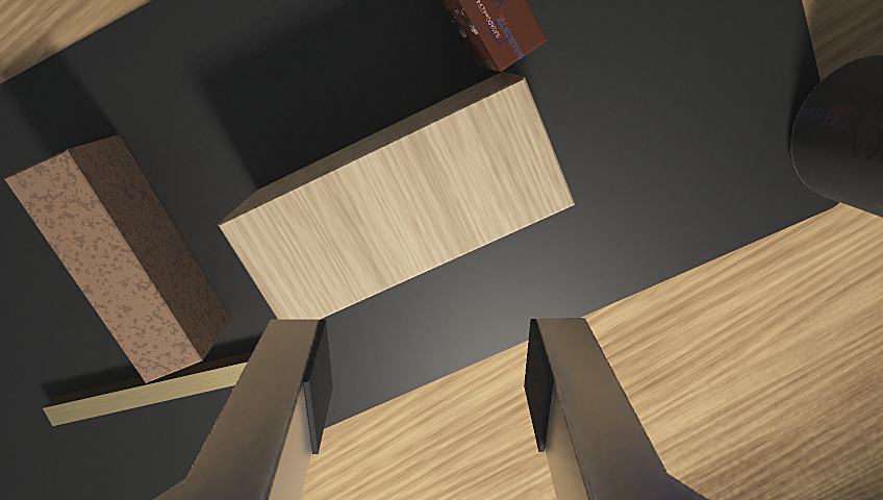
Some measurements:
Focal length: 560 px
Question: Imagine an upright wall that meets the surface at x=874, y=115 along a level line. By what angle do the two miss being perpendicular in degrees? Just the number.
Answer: 90

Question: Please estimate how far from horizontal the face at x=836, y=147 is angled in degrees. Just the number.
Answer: 90

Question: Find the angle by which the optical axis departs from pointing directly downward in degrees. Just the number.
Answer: 20

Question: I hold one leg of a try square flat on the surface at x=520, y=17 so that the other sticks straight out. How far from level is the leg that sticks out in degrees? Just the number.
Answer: 90

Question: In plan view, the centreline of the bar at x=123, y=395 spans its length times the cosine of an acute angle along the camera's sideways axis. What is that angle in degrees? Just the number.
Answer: 13

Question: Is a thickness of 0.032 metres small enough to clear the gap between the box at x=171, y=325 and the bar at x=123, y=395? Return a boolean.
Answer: false

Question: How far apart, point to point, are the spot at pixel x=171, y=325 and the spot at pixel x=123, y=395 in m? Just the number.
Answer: 0.086

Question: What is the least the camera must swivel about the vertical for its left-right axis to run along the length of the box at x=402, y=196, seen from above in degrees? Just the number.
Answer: 25

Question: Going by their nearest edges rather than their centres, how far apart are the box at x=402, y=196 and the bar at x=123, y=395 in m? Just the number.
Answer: 0.040

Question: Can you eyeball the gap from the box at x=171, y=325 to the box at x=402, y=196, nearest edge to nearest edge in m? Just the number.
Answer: 0.049

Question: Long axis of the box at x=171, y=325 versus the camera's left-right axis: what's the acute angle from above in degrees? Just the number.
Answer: 68

